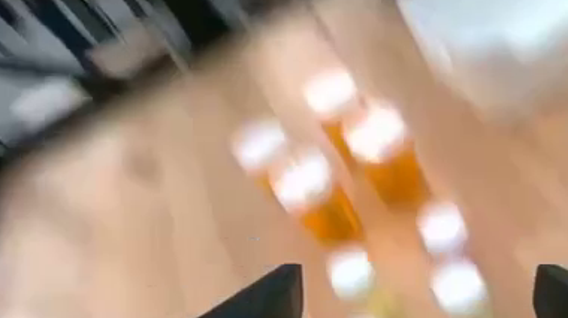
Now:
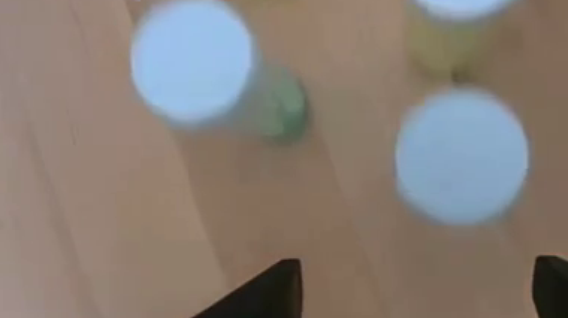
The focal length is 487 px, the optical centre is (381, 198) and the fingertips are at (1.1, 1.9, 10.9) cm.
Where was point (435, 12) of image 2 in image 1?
[449, 309]
